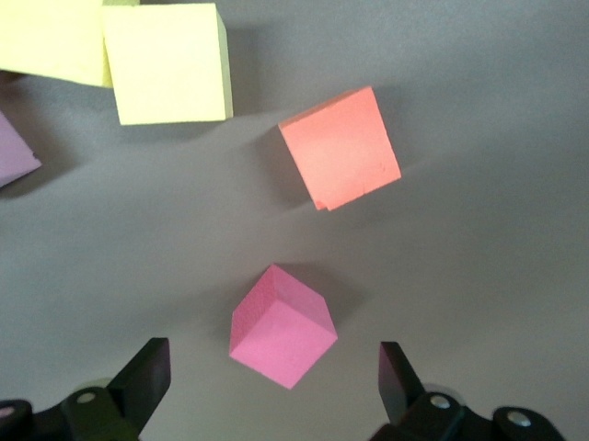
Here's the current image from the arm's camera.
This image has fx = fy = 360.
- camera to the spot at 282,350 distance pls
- About 268 millimeters.
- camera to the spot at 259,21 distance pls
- About 248 millimeters.
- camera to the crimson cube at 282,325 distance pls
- About 260 millimeters.
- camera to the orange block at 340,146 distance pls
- About 221 millimeters.
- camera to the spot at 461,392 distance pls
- About 382 millimeters.
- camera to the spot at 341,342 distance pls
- About 344 millimeters.
